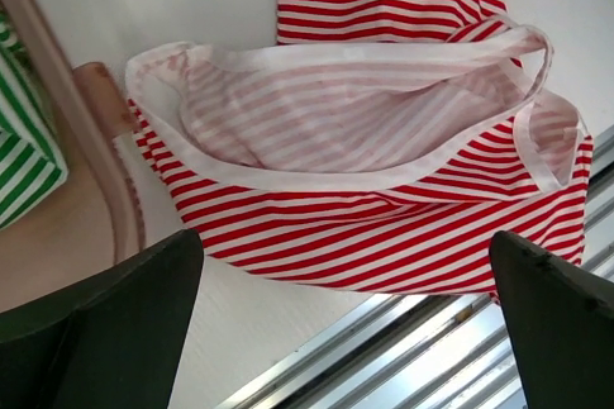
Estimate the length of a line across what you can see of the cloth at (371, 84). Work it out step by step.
Actual size ≈ 28.3 cm
Edge pixels: (128, 84), (541, 84)
Size in the image = 541 - 128 = 413 px
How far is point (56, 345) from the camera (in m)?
0.08
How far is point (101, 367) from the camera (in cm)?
9.2
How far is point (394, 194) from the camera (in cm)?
30.9
